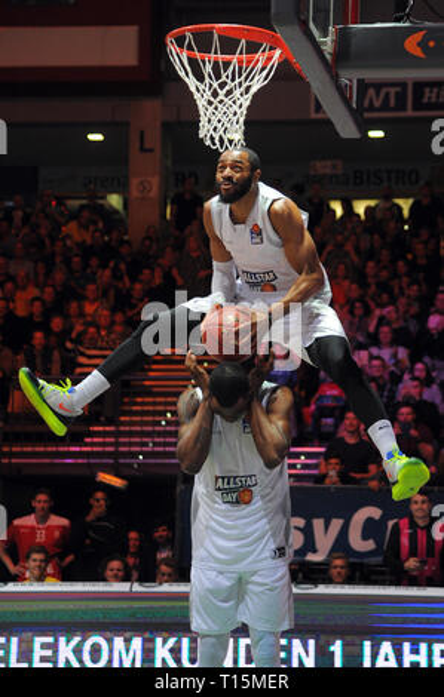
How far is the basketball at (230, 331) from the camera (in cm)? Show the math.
Edge pixels: (200, 331), (254, 331)
Physical size: about 28.4 cm
Size in pixels = 254 - 200 = 54 px
Focal length: about 1250 px
Distance from the camera = focal length * physical size / size in pixels = 1250 * 28.4 / 54 = 657.4 cm
